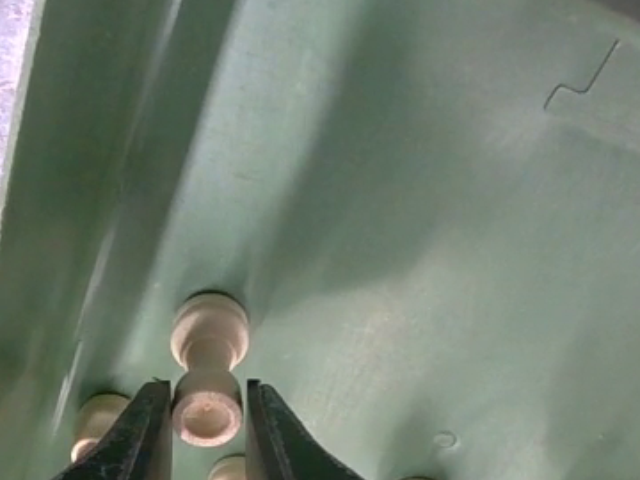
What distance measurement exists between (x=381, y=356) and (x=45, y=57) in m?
0.10

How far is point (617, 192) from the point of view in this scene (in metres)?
0.15

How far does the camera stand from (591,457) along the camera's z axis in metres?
0.18

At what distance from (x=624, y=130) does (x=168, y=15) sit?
8.3 cm

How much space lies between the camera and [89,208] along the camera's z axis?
0.14 m

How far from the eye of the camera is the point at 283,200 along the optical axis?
0.501 ft

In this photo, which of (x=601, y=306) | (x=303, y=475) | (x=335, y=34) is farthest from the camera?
(x=601, y=306)

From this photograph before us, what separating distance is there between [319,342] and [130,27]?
0.08m

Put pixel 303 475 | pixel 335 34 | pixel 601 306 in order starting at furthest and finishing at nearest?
pixel 601 306 → pixel 335 34 → pixel 303 475

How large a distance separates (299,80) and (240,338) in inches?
2.15

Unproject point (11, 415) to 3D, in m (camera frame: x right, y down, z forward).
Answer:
(-0.057, 0.032, 0.135)

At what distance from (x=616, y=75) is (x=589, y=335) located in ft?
0.17

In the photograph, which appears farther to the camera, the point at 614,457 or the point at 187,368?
the point at 614,457

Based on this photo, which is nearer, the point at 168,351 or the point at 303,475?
the point at 303,475

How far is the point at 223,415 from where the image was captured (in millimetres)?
137

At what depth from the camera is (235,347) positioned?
16.0cm

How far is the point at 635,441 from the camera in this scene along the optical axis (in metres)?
0.17

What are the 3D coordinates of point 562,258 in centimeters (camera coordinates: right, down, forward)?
(4.6, 0.4, 15.5)

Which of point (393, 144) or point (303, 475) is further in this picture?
point (393, 144)

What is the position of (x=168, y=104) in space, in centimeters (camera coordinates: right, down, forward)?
(-2.9, -2.5, 14.4)

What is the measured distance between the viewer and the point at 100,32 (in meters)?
0.10

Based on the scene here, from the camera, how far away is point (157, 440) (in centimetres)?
11.2

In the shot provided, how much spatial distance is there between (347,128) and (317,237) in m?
0.02
